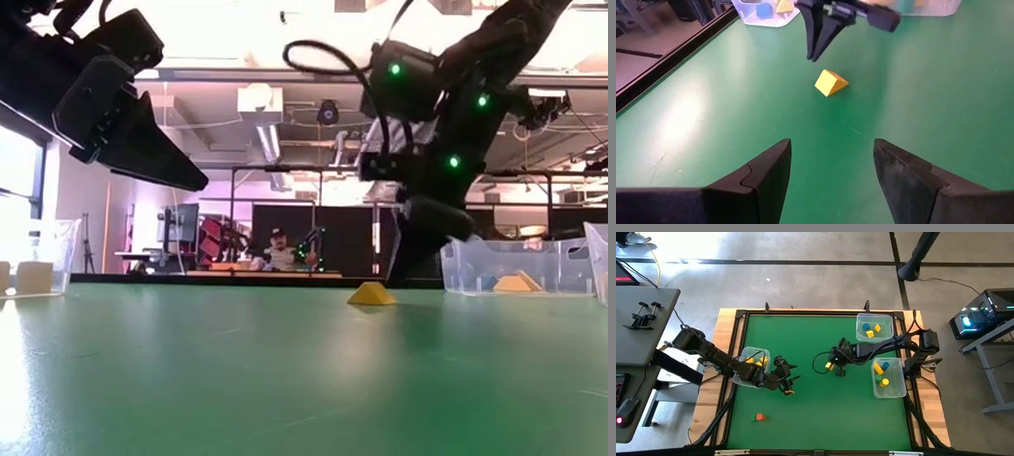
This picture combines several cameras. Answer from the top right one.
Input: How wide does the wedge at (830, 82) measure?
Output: Just about 3.3 centimetres.
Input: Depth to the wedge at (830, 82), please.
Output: About 26.9 centimetres from the camera.
